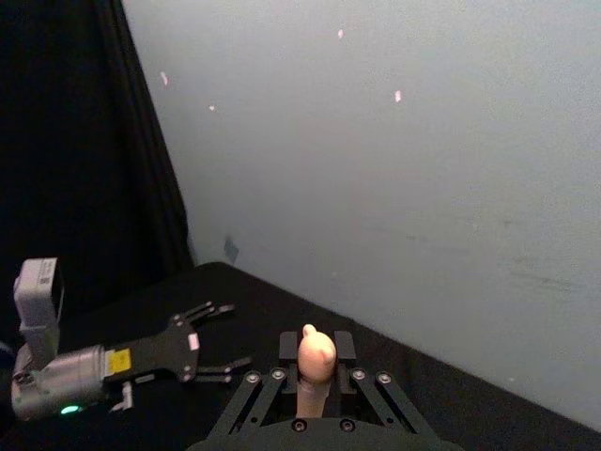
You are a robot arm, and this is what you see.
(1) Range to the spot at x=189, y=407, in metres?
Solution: 0.491 metres.
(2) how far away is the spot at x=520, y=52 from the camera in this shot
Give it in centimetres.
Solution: 33.5 centimetres.
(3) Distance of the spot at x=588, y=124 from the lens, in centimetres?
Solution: 31.7 centimetres.
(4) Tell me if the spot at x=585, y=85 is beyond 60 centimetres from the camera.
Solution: No.
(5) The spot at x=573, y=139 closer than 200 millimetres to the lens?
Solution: No.
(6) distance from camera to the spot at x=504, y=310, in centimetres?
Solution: 42.9 centimetres.
